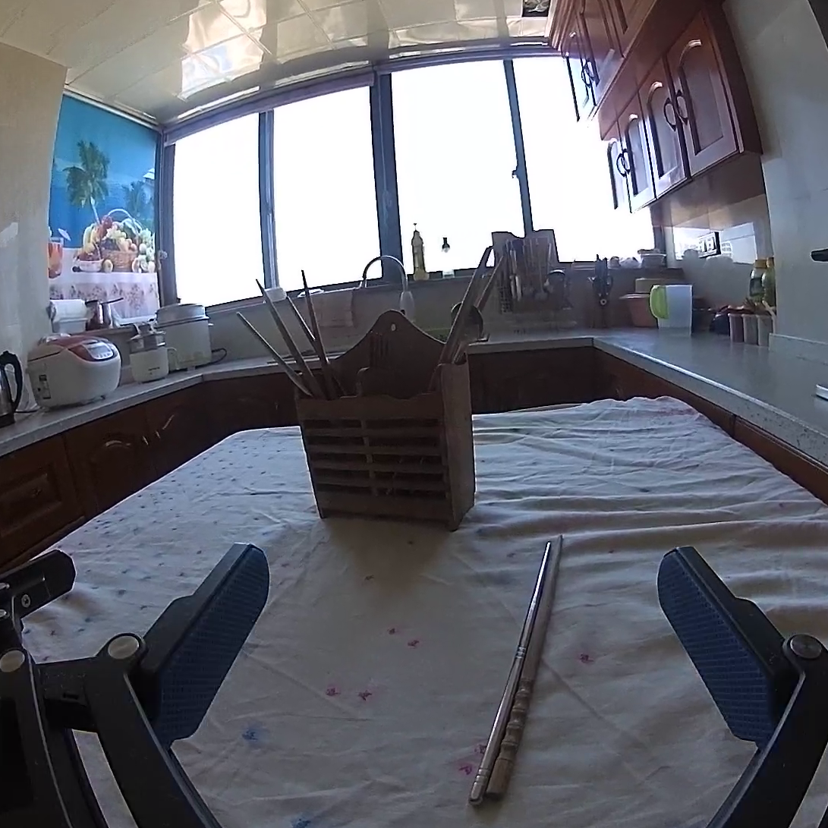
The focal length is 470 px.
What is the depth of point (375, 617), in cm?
27.3
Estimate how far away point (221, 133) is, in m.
2.06
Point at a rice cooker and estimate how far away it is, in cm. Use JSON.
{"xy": [69, 368], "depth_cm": 103.0}
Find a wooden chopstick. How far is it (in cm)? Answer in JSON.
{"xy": [549, 563], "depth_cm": 31.7}
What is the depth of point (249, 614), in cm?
9.2
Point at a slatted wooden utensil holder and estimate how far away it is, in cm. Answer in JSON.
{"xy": [389, 451], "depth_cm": 39.1}
